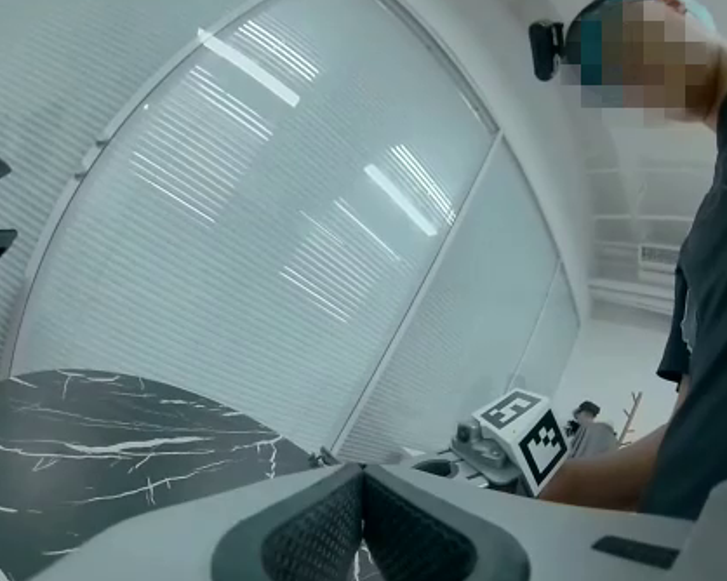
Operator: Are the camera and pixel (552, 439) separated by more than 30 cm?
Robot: No
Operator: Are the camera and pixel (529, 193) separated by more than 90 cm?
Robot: Yes
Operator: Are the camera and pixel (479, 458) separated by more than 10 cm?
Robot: Yes
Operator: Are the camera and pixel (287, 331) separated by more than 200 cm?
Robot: No
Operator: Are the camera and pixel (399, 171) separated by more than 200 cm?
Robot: No
